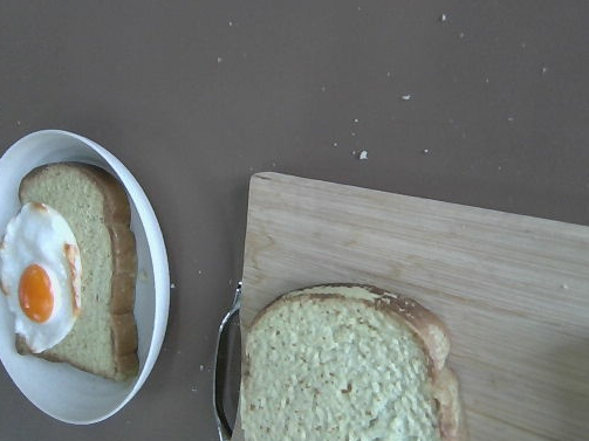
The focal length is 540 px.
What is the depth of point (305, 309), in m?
0.26
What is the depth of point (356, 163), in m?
0.28
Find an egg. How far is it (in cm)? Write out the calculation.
Location: (39, 252)
Edges: (38, 202), (43, 349)
Size in the image = sqrt((43 - 38)^2 + (349 - 202)^2) = 147 px
Real size: about 10.5 cm
Distance from the camera = focal length * real size / size in the image = 540 * 10.5 / 147 = 38.6 cm
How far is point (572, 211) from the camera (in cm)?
22.8
